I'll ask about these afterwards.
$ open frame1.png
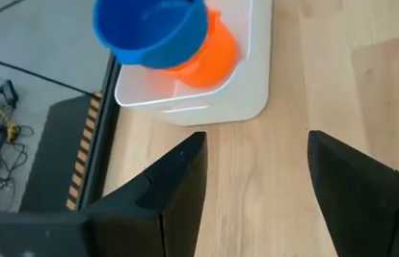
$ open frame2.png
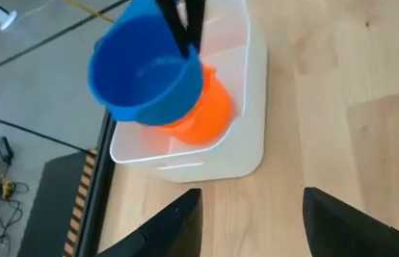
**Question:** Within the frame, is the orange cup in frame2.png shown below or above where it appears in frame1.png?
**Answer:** Below.

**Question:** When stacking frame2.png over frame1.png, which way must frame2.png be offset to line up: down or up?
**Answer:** Up.

